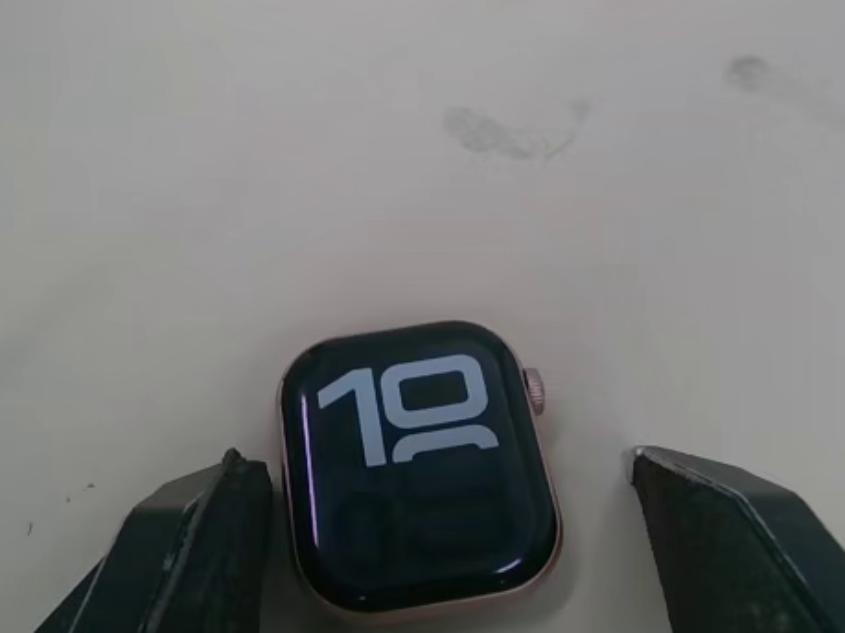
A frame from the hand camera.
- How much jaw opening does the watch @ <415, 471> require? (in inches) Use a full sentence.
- Side to side, the width of the watch @ <415, 471> is about 1.3 inches.
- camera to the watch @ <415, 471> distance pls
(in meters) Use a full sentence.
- From the lens, the watch @ <415, 471> is about 0.092 meters away.
